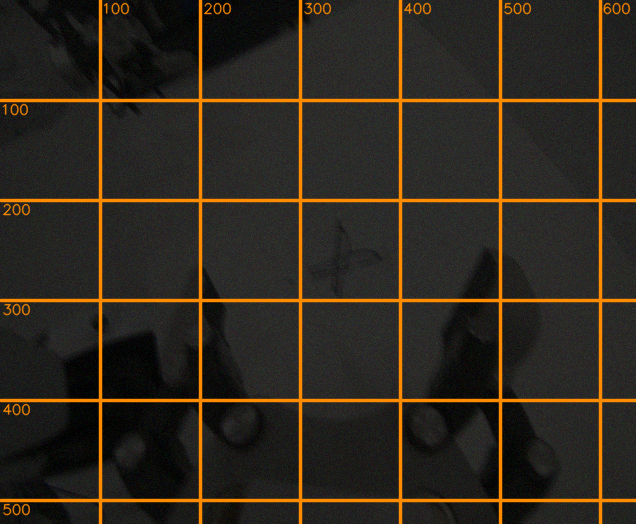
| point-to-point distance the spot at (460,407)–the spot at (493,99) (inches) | 17 |
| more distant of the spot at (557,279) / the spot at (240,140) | spot at (240,140) |
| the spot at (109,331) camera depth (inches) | 29 |
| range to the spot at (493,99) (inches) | 13 |
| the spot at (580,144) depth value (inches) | 37 |
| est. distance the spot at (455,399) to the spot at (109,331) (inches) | 38 |
